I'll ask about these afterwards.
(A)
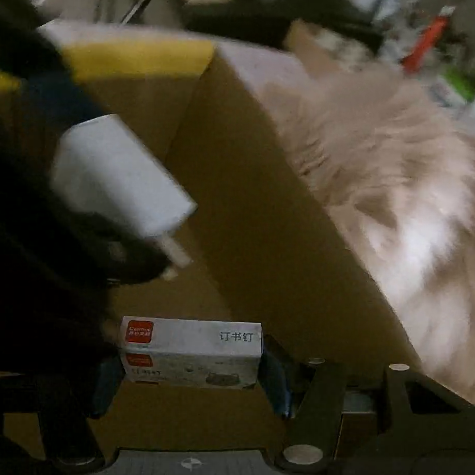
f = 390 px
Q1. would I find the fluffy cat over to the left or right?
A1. Right.

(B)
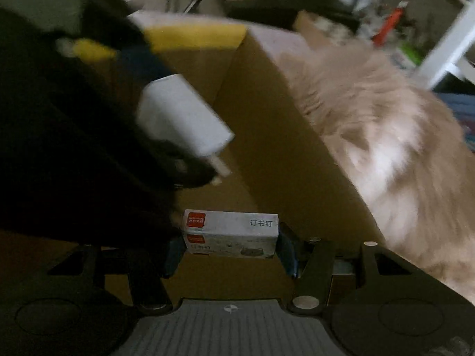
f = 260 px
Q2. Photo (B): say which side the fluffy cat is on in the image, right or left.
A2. Right.

